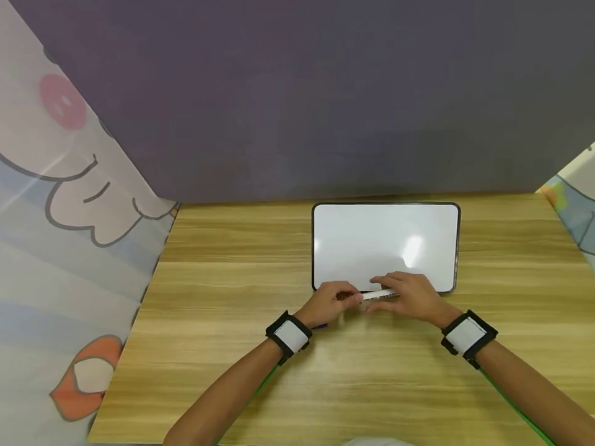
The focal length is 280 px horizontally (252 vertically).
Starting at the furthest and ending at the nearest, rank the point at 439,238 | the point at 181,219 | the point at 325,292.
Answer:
1. the point at 181,219
2. the point at 439,238
3. the point at 325,292

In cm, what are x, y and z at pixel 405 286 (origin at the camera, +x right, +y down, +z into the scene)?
(18.6, 12.1, 46.7)

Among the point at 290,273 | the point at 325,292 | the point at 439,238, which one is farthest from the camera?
the point at 290,273

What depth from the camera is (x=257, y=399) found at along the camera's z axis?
505 millimetres

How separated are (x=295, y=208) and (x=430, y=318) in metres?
0.434

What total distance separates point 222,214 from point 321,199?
0.270 m

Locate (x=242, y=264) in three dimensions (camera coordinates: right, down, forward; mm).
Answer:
(-126, 107, 658)

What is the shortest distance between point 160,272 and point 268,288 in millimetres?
249

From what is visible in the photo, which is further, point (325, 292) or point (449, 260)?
point (449, 260)

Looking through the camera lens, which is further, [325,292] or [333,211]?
[333,211]

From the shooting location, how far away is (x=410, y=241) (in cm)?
54.5

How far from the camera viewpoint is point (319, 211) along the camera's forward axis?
0.565 metres

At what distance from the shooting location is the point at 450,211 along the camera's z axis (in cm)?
53.4

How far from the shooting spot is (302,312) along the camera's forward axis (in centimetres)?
47.9

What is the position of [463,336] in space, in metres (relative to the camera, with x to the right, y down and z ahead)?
(0.250, 0.189, 0.403)

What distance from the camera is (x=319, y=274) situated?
58.2 centimetres

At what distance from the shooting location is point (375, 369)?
50.8 centimetres

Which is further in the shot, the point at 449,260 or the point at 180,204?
the point at 180,204

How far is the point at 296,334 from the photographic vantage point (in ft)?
1.444

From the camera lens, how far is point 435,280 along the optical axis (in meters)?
0.552

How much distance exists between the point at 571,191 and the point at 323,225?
61.7 cm

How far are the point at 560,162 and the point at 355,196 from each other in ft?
2.388

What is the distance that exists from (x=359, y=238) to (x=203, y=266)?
1.188 ft
